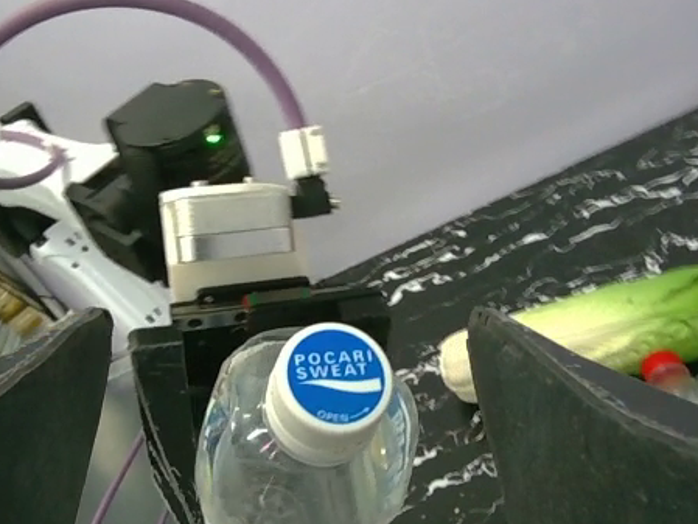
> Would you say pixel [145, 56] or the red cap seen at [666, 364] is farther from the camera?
Pixel [145, 56] is more distant.
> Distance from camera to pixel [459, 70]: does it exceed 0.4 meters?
Yes
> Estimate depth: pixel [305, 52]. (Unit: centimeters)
Roughly 76 centimeters.
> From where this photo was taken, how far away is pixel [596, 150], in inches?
Approximately 34 inches.
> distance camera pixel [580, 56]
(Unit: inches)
About 33 inches from the camera.
